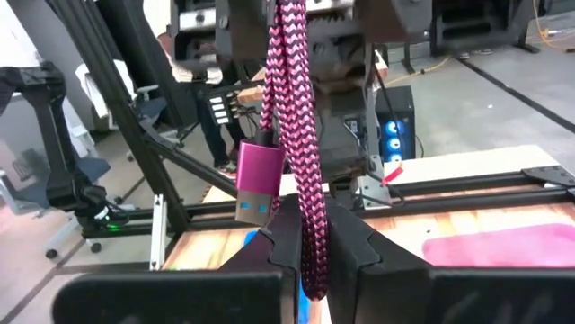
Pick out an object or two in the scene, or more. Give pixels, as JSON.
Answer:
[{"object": "magenta plug", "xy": [254, 184]}]

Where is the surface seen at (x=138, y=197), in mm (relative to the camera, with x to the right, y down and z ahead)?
(-1311, 326, 2610)

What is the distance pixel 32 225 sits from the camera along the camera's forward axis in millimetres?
2656

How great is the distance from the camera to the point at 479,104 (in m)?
2.611

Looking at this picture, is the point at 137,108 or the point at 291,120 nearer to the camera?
the point at 291,120

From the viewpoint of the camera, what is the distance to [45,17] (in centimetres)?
330.1

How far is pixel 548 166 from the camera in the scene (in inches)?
20.36

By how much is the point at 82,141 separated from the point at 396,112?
277.0 centimetres

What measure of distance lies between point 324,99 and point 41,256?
110.88 inches

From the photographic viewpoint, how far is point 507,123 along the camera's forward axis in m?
2.248

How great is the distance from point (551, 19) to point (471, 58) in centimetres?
160.5

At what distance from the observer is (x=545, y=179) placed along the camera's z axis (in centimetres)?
49.1

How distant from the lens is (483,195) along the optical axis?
19.80 inches

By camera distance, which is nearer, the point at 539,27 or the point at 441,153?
the point at 441,153

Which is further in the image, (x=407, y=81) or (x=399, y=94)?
(x=407, y=81)

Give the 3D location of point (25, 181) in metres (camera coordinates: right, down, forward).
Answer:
(-1.856, 0.145, 2.071)

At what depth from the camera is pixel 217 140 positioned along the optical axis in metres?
2.554

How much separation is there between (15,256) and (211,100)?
2116mm
